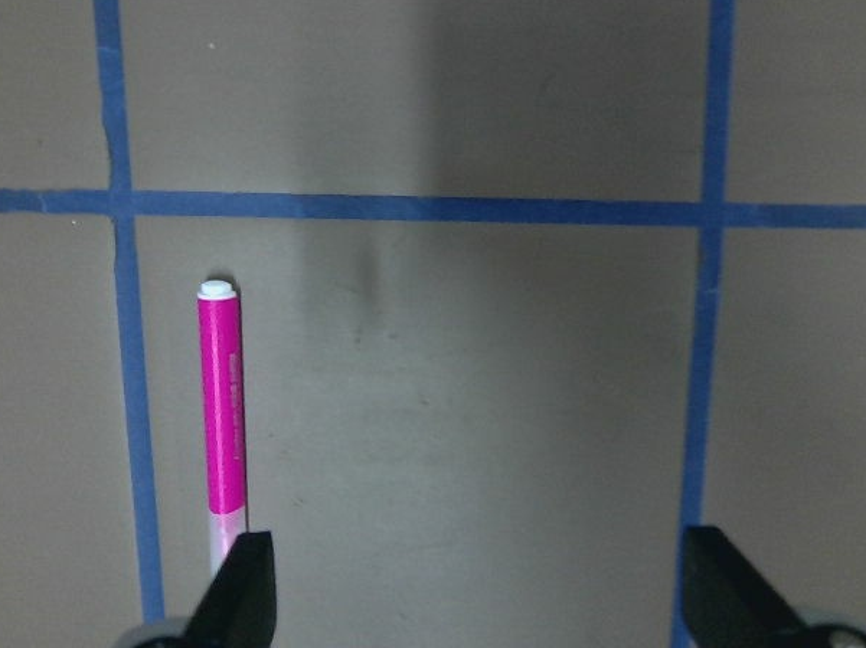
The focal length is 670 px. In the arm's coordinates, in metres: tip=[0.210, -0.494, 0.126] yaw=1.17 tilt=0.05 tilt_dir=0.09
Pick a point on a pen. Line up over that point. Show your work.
Pen: at (219, 405)
Spot straight below the gripper: (445, 391)
Gap right in the image ≈ -0.096 m
Gap up in the image ≈ -0.002 m
Image right, in the arm's axes = (cos(yaw), sin(yaw)) = (cos(1.17), sin(1.17)) = (0.390, 0.921)
Image up, in the arm's axes = (-sin(yaw), cos(yaw)) = (-0.921, 0.390)
Move = gap right * image right + gap up * image up = -0.096 * (0.390, 0.921) + (-0.002) * (-0.921, 0.390) = (-0.036, -0.089) m
New position = tip + move = (0.210, -0.494) + (-0.036, -0.089) = (0.174, -0.583) m
Distance to move = sqrt((-0.036)^2 + (-0.089)^2) = 0.096 m
Lined up before moving (within 0.02 m)? 0.096 >= 0.02, so no
